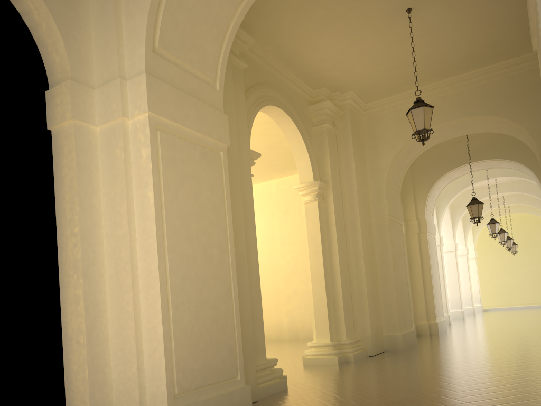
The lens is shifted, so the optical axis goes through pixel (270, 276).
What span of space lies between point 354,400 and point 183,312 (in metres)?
2.87

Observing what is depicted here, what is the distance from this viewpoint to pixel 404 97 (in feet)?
39.0

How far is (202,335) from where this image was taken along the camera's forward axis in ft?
17.5

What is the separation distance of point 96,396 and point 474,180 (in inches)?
766

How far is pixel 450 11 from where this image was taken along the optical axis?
339 inches

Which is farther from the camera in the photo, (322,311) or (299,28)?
(322,311)

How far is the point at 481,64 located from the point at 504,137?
4926mm

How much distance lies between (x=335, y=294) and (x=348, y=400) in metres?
4.74

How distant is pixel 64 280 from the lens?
501cm

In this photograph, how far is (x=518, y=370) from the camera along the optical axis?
25.5ft

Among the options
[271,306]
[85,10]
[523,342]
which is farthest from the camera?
[271,306]

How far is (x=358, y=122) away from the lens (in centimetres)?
1233

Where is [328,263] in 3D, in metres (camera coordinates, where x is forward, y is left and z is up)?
(11.10, -1.39, 0.33)

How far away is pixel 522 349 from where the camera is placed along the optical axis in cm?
1039

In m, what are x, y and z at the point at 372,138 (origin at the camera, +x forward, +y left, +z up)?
(12.47, -2.75, 3.72)

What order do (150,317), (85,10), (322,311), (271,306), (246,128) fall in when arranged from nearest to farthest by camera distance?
(150,317)
(85,10)
(246,128)
(322,311)
(271,306)

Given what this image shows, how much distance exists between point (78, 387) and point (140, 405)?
68 centimetres

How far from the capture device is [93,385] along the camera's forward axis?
4.83m

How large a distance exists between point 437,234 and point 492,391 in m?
15.7

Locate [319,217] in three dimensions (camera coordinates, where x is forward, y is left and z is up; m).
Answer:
(10.94, -1.16, 1.40)

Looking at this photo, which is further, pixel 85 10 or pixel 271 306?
pixel 271 306

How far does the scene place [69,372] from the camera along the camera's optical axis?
4.95 metres

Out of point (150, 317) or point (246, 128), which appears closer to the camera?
point (150, 317)
